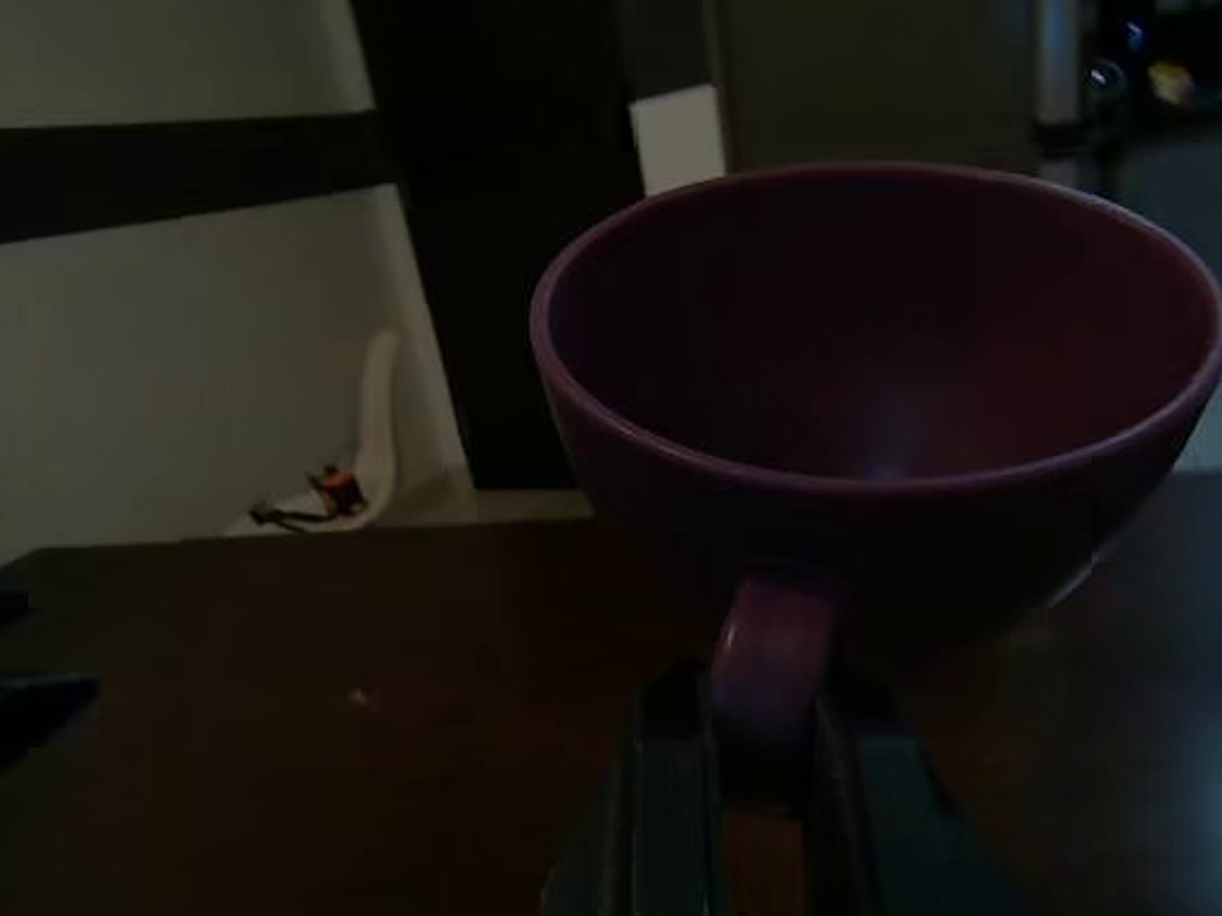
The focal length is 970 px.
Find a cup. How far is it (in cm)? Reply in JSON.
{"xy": [886, 354], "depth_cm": 16.8}
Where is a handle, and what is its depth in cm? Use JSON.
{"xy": [772, 663], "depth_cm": 9.9}
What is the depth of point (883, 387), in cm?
16.9
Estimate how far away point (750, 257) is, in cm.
16.2
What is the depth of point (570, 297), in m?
0.14
